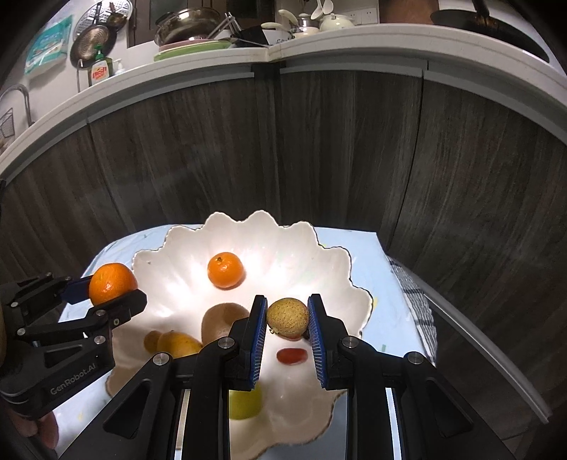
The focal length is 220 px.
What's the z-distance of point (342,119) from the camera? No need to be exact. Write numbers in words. thirteen inches
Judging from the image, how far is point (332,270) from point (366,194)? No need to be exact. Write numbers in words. eight inches
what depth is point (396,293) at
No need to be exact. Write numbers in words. ten inches
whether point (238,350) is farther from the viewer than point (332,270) no
